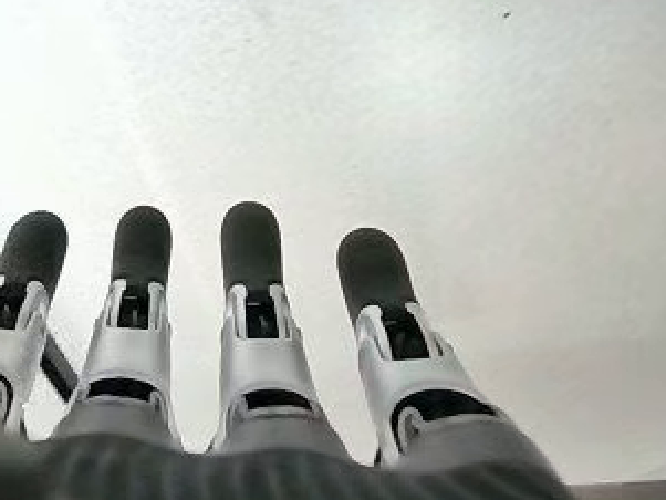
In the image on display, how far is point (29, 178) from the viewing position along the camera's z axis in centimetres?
72.5

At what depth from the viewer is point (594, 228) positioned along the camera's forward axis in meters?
0.799

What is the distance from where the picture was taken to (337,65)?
64.8cm

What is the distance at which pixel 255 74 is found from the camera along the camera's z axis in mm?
654

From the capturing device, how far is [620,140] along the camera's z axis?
0.717m

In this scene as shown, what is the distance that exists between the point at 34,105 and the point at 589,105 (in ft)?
1.766

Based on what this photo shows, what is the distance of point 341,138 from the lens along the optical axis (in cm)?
70.9

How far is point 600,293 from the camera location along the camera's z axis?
0.872 m

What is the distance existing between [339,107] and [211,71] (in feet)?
0.435

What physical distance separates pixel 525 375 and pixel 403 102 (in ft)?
1.552

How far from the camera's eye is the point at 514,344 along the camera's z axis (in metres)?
0.938

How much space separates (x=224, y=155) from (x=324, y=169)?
108 mm

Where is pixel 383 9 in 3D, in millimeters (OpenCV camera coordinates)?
(42, -210, 607)

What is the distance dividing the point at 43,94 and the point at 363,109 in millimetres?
331

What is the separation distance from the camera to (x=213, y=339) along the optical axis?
3.120 feet

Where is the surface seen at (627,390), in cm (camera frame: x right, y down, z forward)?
(36.4, 18.1, 100.3)

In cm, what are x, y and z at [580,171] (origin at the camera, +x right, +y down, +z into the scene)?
(23.3, -7.8, 74.4)

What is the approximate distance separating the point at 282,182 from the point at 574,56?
290mm
